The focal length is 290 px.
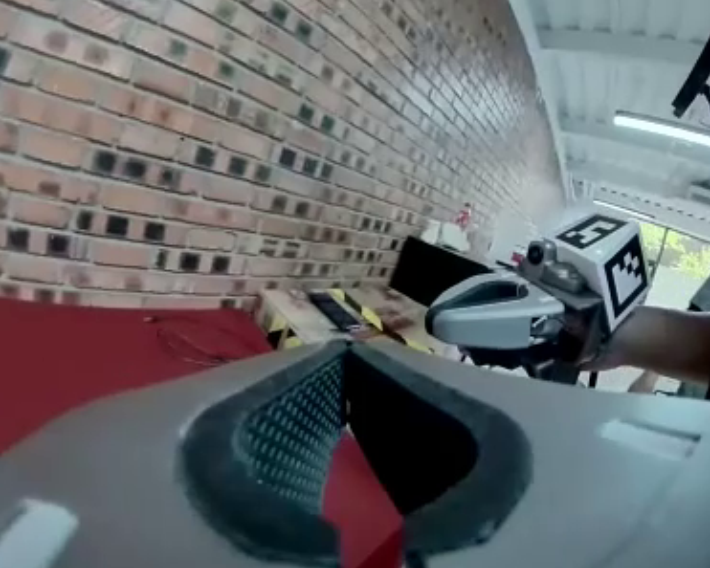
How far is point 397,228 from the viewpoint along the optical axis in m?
1.151

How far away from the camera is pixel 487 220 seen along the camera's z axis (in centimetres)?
190.3

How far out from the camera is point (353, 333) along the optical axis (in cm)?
79.2

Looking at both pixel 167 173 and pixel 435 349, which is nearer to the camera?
pixel 167 173

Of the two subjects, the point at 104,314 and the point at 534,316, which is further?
the point at 104,314

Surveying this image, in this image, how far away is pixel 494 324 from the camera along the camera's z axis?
21.4 centimetres

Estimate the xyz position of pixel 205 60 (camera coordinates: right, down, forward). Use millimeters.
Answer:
(-304, -428, 418)

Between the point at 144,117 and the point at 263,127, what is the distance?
0.862ft

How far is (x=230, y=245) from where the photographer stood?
0.682m

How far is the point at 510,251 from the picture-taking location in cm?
165.2

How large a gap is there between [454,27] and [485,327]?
1.258m

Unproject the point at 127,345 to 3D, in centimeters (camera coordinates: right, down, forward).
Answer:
(-43.0, 14.1, 48.5)

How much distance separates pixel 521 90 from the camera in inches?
60.91

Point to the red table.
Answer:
[60, 362]

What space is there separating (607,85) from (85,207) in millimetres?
3766

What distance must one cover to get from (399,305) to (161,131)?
3.039 ft

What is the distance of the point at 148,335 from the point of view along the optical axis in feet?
1.760

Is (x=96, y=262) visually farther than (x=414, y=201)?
No
